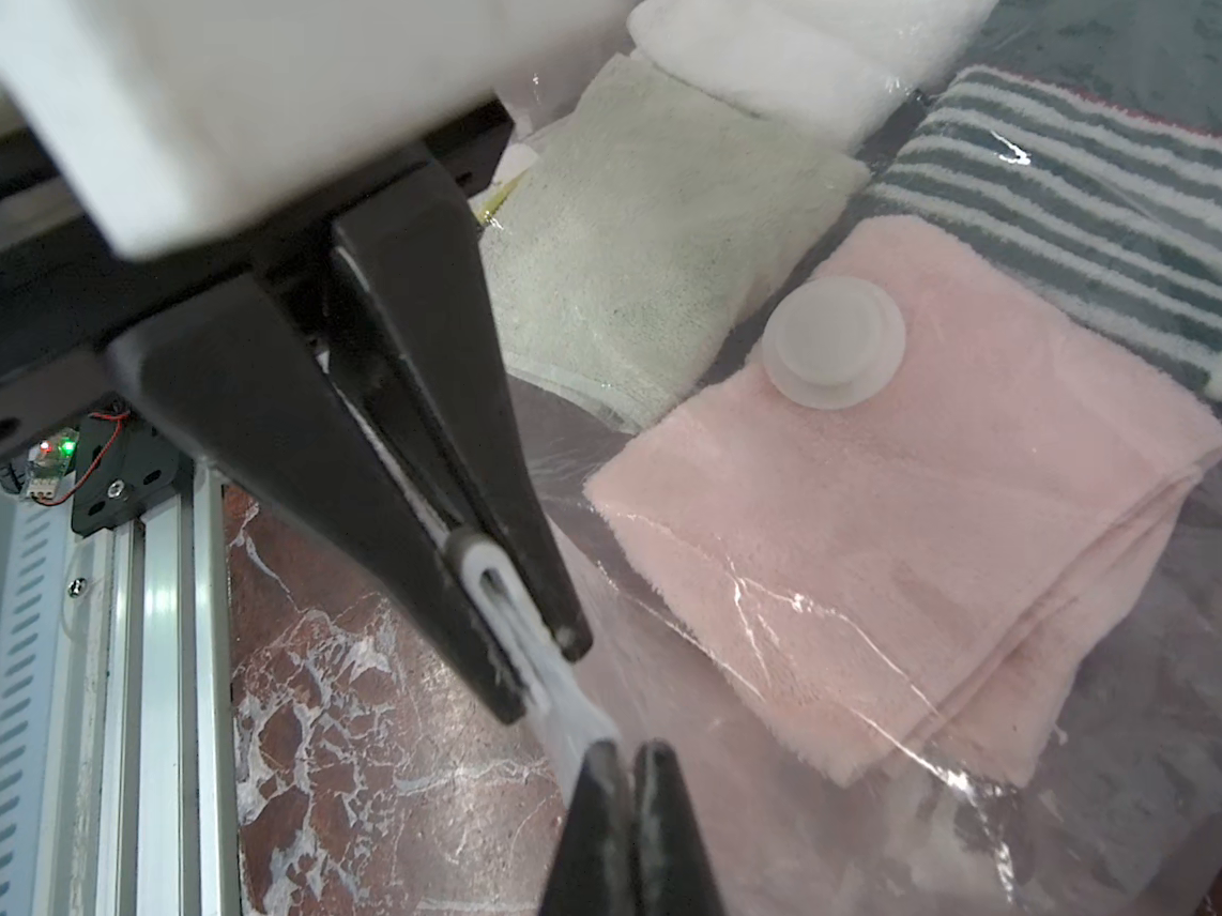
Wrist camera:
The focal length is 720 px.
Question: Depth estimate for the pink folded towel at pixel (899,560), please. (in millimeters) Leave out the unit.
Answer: 236

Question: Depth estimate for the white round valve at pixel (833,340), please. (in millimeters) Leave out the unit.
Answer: 280

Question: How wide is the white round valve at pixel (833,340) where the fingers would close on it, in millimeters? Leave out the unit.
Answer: 56

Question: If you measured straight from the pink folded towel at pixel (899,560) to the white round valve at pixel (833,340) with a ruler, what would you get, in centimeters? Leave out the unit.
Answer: 8.1

